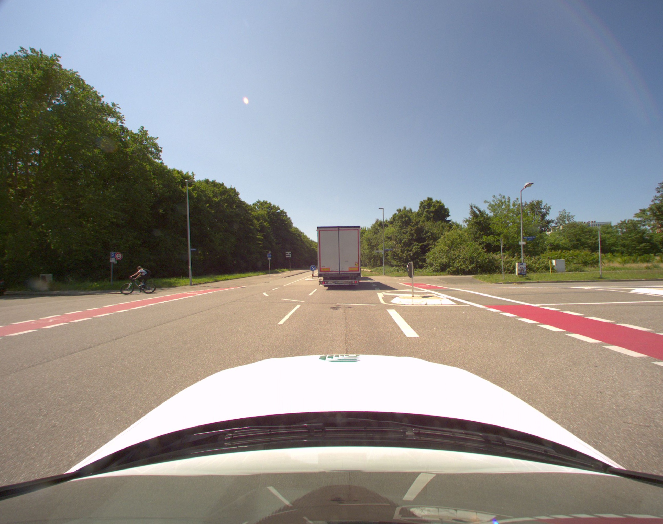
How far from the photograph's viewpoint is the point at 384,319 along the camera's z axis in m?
6.54

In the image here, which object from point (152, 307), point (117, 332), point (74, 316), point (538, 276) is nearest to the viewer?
point (117, 332)

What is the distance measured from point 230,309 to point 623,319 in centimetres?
1081

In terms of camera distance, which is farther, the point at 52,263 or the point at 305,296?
the point at 52,263

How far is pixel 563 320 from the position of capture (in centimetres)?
592

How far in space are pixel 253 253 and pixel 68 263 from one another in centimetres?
2551

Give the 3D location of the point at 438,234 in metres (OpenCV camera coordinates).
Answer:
(15.34, -3.88, 37.06)

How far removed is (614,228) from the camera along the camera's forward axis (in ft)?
237

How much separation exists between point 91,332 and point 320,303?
21.2 feet

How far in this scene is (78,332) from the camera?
19.8 ft

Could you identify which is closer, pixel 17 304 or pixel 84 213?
pixel 17 304

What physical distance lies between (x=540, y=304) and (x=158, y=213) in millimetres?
42601

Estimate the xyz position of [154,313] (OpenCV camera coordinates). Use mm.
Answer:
(-6069, 1744, 8271)

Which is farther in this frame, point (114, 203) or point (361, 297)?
point (114, 203)

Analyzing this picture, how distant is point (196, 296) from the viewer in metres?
13.5

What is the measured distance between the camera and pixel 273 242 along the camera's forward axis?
204 ft

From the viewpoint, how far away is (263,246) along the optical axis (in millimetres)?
57756

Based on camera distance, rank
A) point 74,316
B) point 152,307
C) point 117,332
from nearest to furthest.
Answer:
point 117,332, point 74,316, point 152,307

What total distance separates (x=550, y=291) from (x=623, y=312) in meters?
5.08

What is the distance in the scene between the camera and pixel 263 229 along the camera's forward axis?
195ft

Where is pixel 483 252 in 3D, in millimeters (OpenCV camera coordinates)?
(14731, -772, 24832)

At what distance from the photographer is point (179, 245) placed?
104 ft

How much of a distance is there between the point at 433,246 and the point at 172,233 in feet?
122
